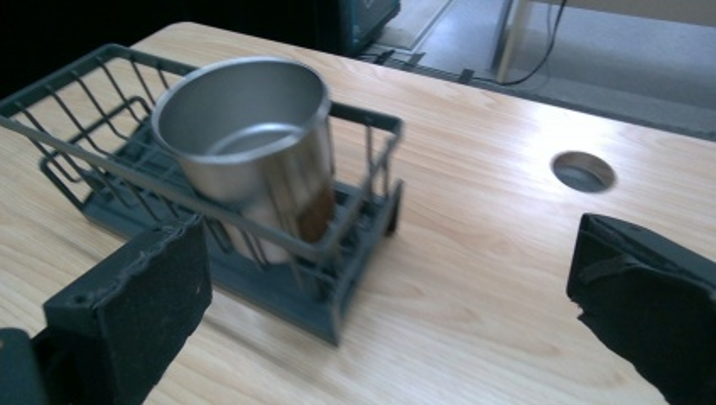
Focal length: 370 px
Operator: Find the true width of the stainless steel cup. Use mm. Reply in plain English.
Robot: In reality, the stainless steel cup is 64 millimetres wide.
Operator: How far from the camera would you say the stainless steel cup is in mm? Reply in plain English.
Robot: The depth of the stainless steel cup is 205 millimetres.
